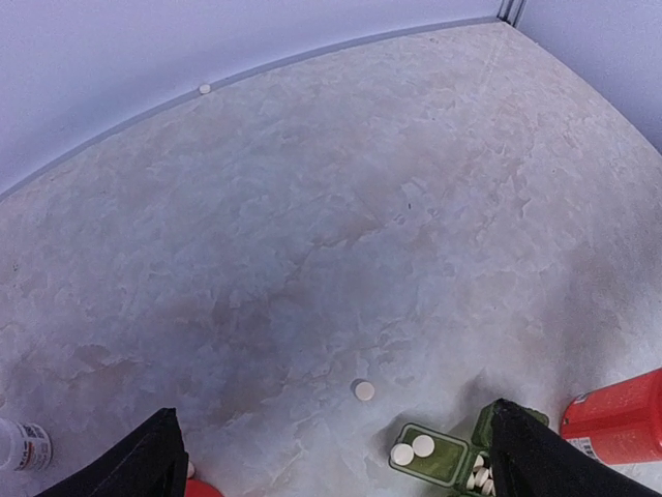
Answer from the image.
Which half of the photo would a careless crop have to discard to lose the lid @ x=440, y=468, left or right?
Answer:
right
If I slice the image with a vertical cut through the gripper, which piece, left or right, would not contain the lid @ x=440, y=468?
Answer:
left
